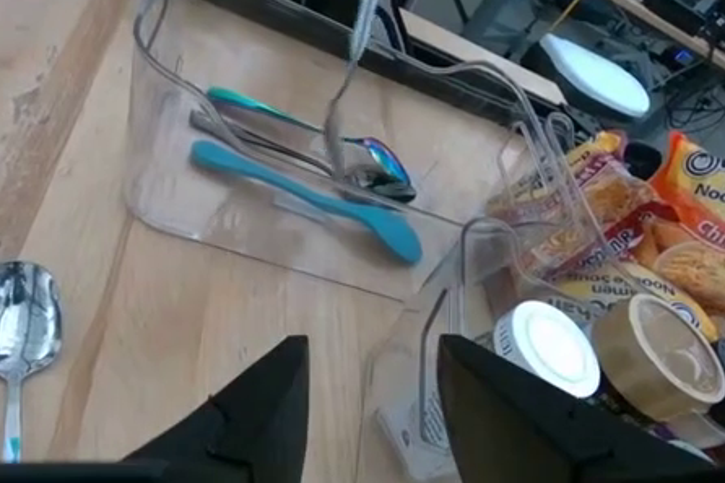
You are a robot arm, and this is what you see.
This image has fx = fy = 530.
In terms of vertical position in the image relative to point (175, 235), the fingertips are further down.
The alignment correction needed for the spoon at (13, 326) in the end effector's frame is 14.2 cm left and 4.7 cm down.
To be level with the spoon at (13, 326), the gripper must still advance 10.3 cm.
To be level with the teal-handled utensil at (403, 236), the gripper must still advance 25.6 cm.
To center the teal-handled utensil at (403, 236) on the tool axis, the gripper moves 4.5 cm right and 5.6 cm down.
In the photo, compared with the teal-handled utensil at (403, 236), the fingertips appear lower.
